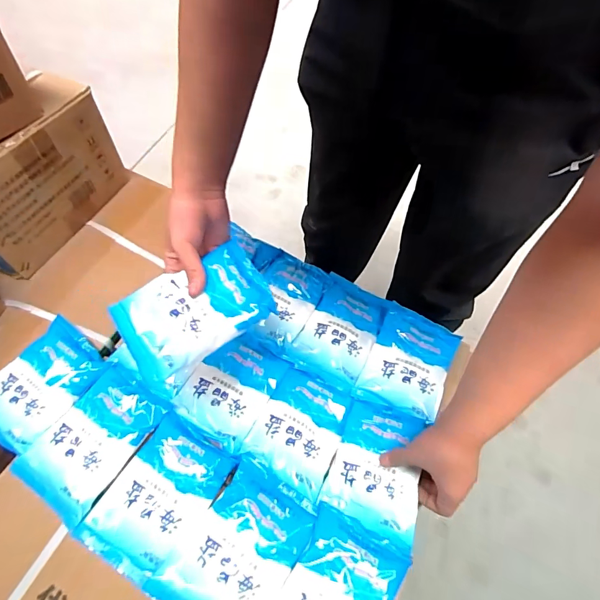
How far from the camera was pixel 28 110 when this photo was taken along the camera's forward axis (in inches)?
21.22

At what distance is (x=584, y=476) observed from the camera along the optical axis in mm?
994

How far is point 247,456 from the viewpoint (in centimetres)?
49.0

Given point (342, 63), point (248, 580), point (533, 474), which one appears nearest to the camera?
point (248, 580)

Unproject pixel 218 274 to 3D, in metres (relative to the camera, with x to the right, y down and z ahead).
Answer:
(-0.094, -0.029, 0.451)

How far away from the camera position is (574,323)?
0.32 meters

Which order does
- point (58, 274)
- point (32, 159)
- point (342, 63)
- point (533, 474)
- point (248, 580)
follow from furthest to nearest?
1. point (533, 474)
2. point (58, 274)
3. point (32, 159)
4. point (342, 63)
5. point (248, 580)

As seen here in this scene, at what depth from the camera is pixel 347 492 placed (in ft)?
1.57

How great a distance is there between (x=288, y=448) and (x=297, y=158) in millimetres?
1104

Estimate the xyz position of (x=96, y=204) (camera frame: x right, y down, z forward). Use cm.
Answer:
(-35.4, -16.6, 68.0)

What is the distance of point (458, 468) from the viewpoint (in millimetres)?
402

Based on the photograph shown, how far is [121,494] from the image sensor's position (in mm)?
463

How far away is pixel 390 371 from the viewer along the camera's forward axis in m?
0.56

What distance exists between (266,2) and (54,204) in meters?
0.44

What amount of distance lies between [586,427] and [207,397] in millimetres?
1051

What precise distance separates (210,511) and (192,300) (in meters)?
0.25

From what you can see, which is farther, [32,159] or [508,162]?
[32,159]

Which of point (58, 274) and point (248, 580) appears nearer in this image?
point (248, 580)

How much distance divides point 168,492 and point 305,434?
17.6cm

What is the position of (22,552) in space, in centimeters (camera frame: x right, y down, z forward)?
(-34.4, 31.3, 48.5)

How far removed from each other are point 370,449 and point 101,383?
1.197 feet

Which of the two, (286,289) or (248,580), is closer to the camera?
(248,580)

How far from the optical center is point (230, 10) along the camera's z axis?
0.38 m
